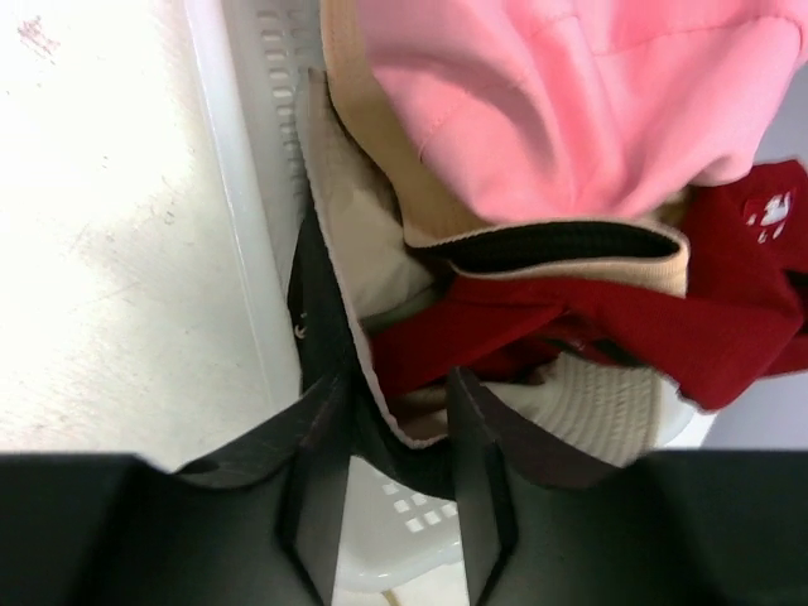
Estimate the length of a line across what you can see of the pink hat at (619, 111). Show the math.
Actual size: about 13.8 cm
Edges: (395, 111), (774, 111)
Size in the image = 774 - 395 = 379 px
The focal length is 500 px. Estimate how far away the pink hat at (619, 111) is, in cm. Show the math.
Depth = focal length * actual size / size in the image = 500 * 13.8 / 379 = 18.2 cm
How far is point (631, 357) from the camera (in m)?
0.189
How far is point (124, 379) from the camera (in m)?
0.264
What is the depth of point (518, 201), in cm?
19.6
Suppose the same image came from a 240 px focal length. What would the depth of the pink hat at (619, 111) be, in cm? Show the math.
Depth = focal length * actual size / size in the image = 240 * 13.8 / 379 = 8.7 cm
